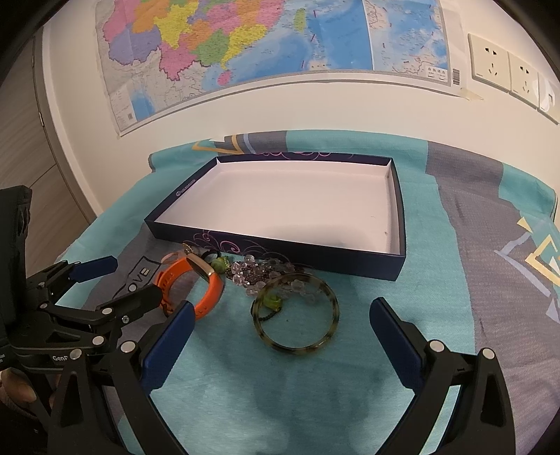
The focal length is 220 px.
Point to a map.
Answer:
(245, 46)

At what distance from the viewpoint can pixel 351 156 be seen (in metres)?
0.28

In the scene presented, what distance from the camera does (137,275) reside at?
214 mm

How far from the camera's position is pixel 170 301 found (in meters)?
0.18

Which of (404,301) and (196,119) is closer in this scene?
(404,301)

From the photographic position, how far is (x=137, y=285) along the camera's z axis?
0.666 feet

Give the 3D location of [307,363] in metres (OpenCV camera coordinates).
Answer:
(0.018, 0.082, 0.127)

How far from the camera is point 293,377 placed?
0.399 ft

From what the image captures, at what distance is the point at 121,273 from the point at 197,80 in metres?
0.41

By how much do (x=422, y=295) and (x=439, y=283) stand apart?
23 mm

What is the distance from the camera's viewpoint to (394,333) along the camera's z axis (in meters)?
0.08

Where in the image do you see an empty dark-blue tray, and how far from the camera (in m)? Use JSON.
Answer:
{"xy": [401, 216], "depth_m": 0.175}

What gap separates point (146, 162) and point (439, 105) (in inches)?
31.16

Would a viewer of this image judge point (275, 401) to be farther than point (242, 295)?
No

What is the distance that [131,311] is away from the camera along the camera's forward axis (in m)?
0.10

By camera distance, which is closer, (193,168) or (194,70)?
(194,70)

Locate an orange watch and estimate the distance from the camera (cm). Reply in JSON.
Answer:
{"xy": [209, 277], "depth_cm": 17.3}

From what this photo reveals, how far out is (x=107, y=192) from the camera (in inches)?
33.28

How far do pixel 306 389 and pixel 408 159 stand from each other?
1.164 feet

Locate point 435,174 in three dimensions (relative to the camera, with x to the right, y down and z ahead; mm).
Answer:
(265, -115, 284)

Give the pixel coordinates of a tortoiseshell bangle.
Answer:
(295, 315)
